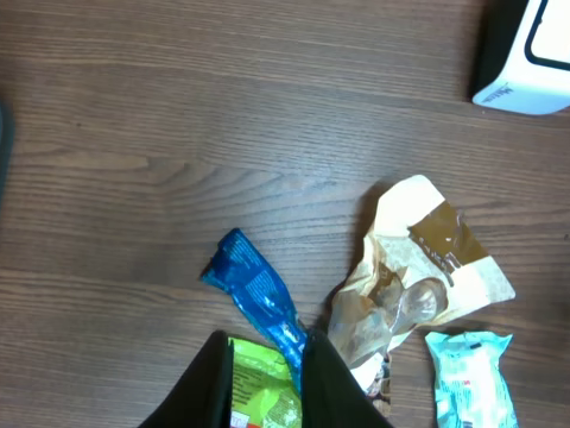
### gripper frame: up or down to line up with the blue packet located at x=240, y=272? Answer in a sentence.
You'd move down.

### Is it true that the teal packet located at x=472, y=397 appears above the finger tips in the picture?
No.

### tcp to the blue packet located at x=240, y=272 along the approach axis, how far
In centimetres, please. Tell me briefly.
Around 22.8cm forward.

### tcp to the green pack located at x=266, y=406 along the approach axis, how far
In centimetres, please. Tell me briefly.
Around 16.8cm forward.

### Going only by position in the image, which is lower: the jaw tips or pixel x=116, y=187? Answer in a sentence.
In the image, the jaw tips appear lower than pixel x=116, y=187.

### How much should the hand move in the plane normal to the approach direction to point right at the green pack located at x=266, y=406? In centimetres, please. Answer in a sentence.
Shift 0.5cm right and 23.8cm down.

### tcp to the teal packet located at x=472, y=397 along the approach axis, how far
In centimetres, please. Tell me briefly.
Around 19.1cm forward.

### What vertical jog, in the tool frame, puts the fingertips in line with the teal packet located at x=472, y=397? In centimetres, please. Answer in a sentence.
It's 25.7cm down in the gripper's frame.

